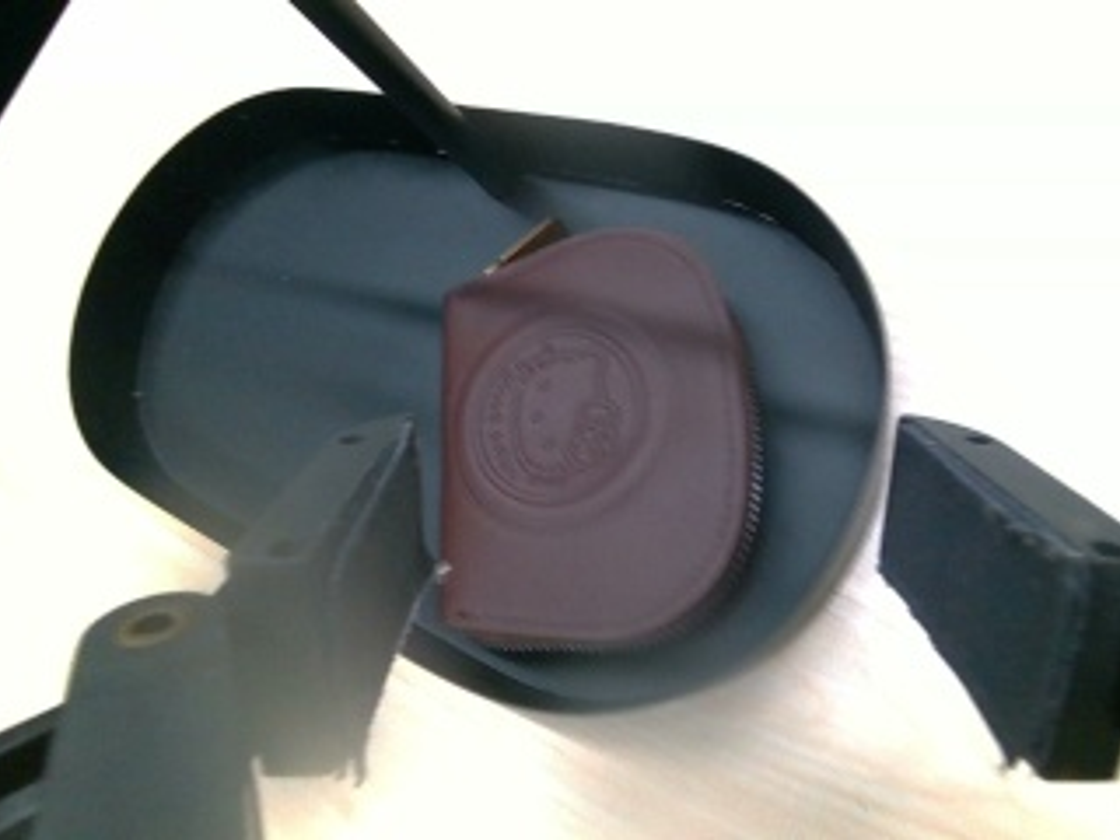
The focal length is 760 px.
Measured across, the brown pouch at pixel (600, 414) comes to 8 cm.
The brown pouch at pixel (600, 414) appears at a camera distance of 19 cm.
